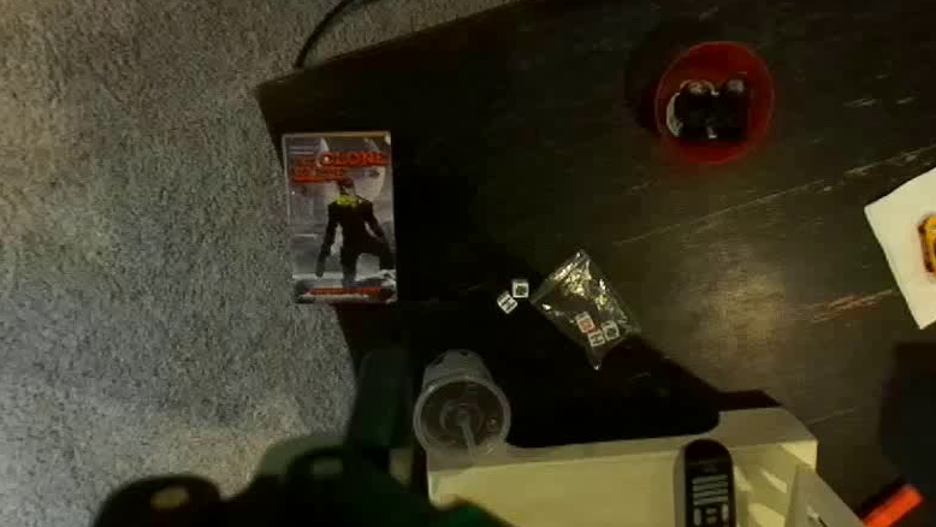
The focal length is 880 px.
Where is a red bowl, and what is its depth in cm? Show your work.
Pixel: (721, 59)
Opposite edges: (653, 102), (774, 102)
Size in the image = 774 − 653 = 121 px
Actual size ≈ 11.7 cm
Distance = focal length × actual size / size in the image = 880 × 11.7 / 121 = 85.1 cm
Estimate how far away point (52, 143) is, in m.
1.242
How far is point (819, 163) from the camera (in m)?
0.941
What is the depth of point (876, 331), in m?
0.998
